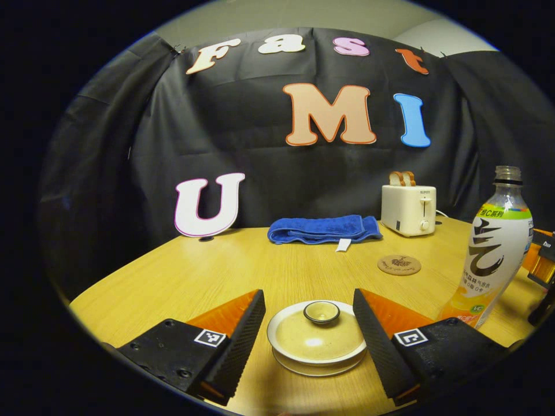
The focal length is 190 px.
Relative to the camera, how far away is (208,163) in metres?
0.819

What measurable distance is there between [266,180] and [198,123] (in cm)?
50.0

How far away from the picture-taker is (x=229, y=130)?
2.563ft

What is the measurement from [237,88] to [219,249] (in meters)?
0.824

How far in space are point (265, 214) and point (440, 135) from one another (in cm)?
101.3

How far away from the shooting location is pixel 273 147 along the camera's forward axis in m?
0.765

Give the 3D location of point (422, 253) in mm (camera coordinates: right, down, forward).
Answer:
(360, 132, 350)

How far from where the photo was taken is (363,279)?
28.9 cm

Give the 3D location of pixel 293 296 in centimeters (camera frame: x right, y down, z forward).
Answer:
(2.0, 16.3, 26.8)

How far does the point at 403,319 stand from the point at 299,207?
0.742 m

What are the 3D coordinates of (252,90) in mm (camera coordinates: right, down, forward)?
(-145, -624, 707)

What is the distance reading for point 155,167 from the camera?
0.804 metres

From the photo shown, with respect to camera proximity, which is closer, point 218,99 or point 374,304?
point 374,304

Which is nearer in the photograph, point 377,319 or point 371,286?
point 377,319

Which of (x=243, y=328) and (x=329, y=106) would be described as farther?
(x=329, y=106)

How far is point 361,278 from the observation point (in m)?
0.299

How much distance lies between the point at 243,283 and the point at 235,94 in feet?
2.941

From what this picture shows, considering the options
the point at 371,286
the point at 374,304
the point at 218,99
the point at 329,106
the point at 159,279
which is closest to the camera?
the point at 374,304

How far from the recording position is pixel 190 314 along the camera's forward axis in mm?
215

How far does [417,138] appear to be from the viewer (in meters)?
0.639

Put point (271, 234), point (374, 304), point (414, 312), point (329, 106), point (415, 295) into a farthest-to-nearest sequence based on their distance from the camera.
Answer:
point (329, 106) → point (271, 234) → point (415, 295) → point (374, 304) → point (414, 312)

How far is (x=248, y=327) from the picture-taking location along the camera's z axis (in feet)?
0.307

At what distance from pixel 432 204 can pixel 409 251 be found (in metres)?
0.219
